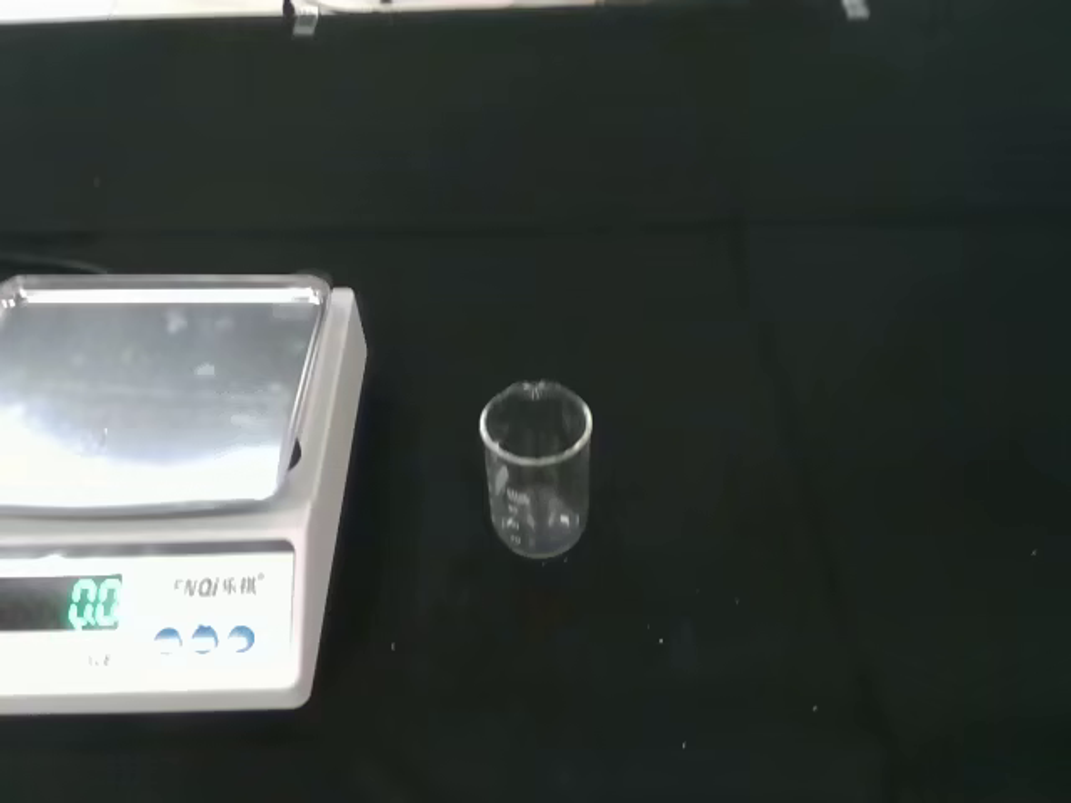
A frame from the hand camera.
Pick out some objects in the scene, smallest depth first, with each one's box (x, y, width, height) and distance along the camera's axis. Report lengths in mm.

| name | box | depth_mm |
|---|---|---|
| white digital scale | [0, 276, 366, 438] | 480 |
| clear glass beaker | [480, 381, 112, 178] | 514 |

